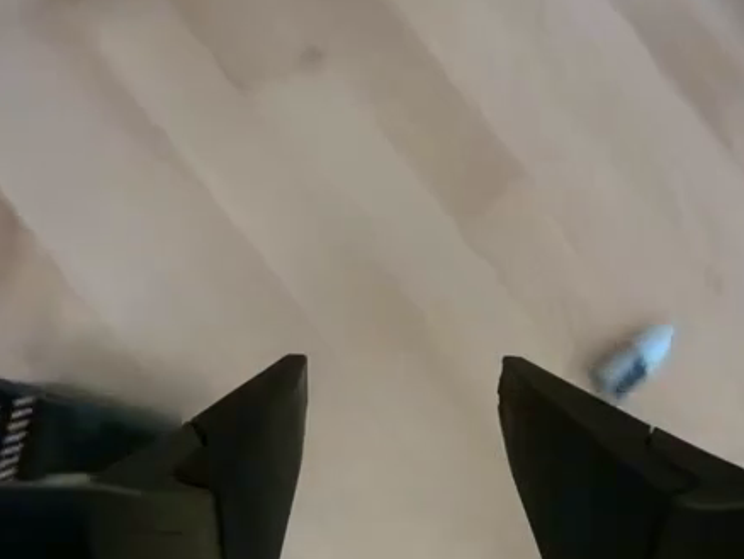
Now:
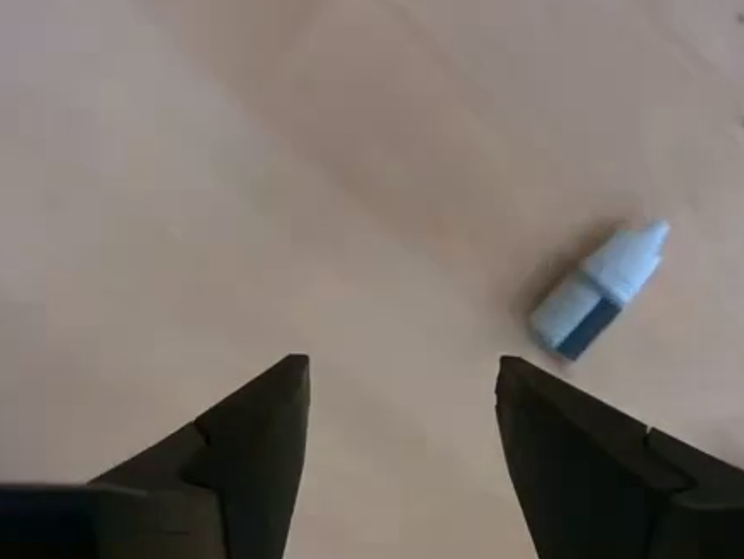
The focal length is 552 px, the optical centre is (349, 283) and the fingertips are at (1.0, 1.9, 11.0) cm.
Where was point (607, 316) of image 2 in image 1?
[637, 376]
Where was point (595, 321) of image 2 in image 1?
[631, 379]
